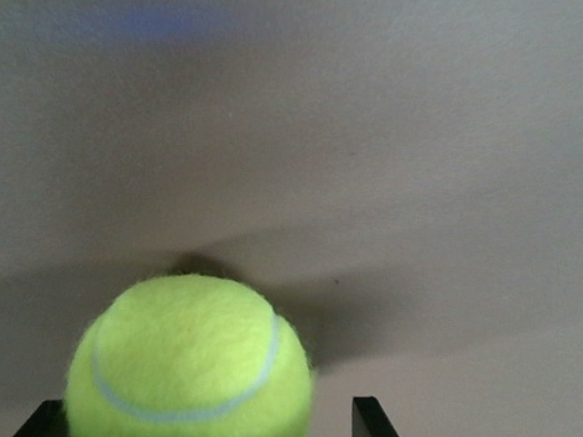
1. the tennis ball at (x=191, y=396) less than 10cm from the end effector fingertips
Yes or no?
yes
